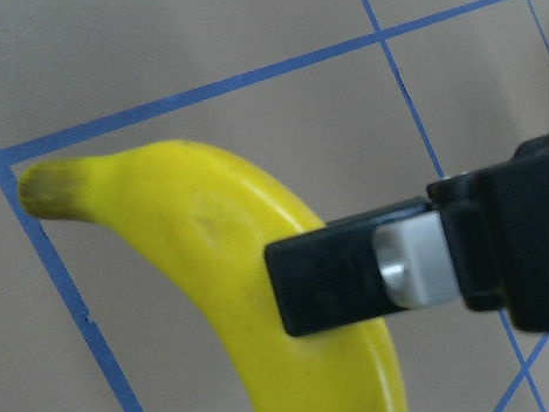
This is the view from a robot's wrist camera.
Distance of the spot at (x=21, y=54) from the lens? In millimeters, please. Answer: Maybe 335 millimeters.
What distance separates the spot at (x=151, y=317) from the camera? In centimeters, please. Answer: I'd say 34.4 centimeters.
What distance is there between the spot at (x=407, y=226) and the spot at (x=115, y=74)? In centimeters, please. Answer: Straight line: 31.5 centimeters.
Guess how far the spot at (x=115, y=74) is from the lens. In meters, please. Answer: Roughly 0.370 meters.
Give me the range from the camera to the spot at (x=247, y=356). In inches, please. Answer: Close to 5.0 inches.
